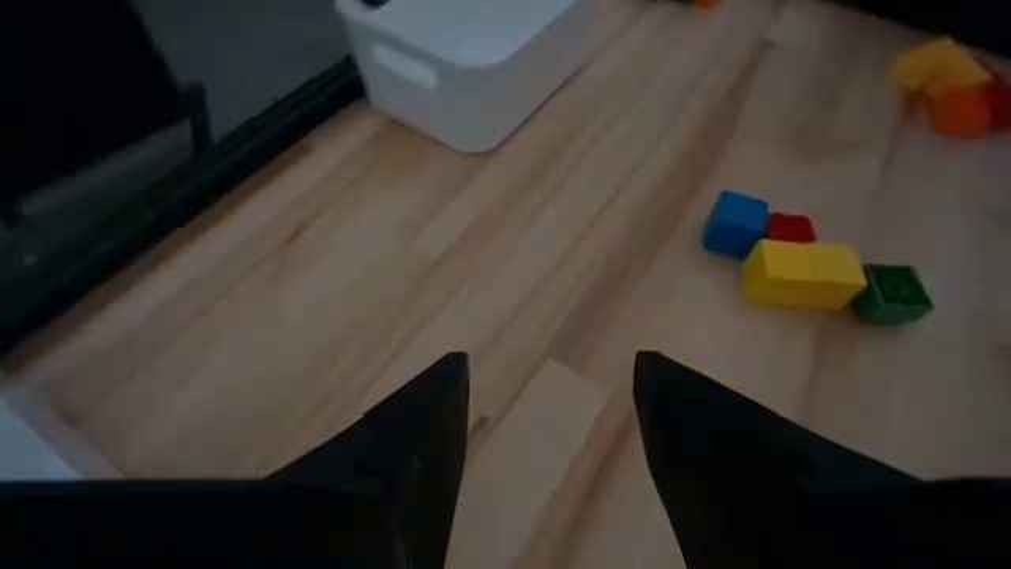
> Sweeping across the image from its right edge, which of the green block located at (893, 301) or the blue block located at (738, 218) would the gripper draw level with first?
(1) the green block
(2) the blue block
1
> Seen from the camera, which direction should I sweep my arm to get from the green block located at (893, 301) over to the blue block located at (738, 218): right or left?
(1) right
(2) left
2
